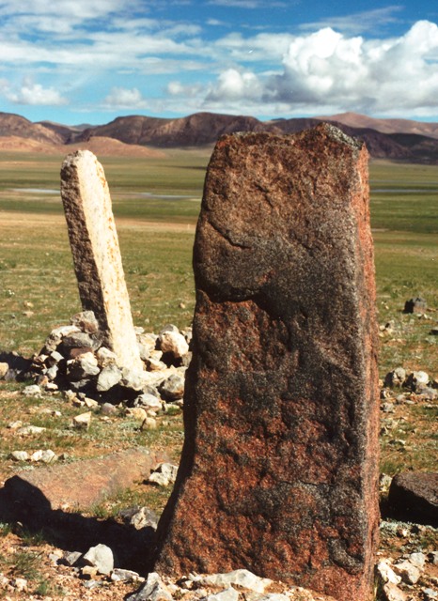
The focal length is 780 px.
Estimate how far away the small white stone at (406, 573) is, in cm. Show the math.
Edges: (401, 561), (416, 583)
Real size ≈ 21.6 cm
Size in the image = sqrt((416 - 401)^2 + (583 - 561)^2) = 27 px
Depth = focal length * real size / size in the image = 780 * 21.6 / 27 = 624.0 cm
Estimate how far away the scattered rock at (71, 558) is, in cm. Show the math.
Edges: (62, 558), (80, 558)
Real size ≈ 14.8 cm
Size in the image = 80 - 62 = 18 px
Depth = focal length * real size / size in the image = 780 * 14.8 / 18 = 641.3 cm
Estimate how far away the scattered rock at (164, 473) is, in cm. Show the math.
Edges: (148, 477), (176, 477)
Real size ≈ 30.6 cm
Size in the image = 176 - 148 = 28 px
Depth = focal length * real size / size in the image = 780 * 30.6 / 28 = 852.4 cm
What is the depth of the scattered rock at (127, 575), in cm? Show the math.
Edges: (110, 577), (144, 578)
Real size ≈ 25.7 cm
Size in the image = sqrt((144 - 110)^2 + (578 - 577)^2) = 34 px
Depth = focal length * real size / size in the image = 780 * 25.7 / 34 = 589.6 cm
